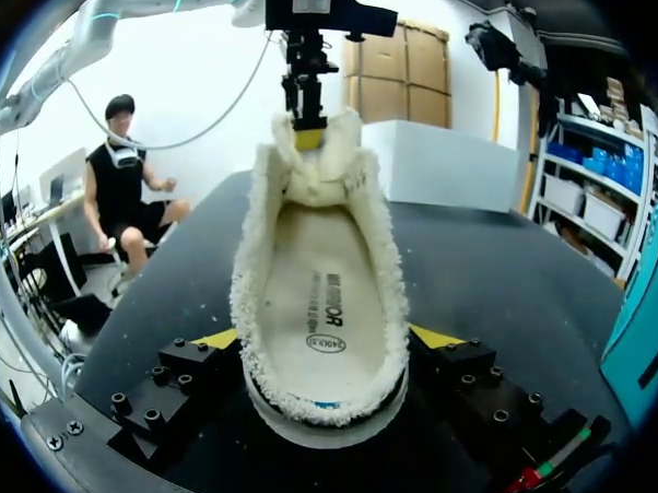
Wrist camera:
Between point column 192, row 119 and point column 318, row 187, what's closest to the camera?
Measured from the camera, the closer of point column 192, row 119 and point column 318, row 187 is point column 318, row 187.
Depth reading at point column 441, row 177?
The distance between the camera and point column 441, row 177 comes out to 364 mm.
What's farther from the viewpoint: point column 207, row 213 or point column 255, row 90?
Between point column 207, row 213 and point column 255, row 90, the one lying at greater depth is point column 255, row 90.
between point column 451, row 289 and point column 415, row 196 which is further from camera
Measured from the camera, the farther of point column 451, row 289 and point column 415, row 196 is point column 415, row 196.
distance point column 415, row 196 and point column 192, row 119
The direct distance between point column 415, row 196 and point column 192, row 119 works out to 1643 mm.
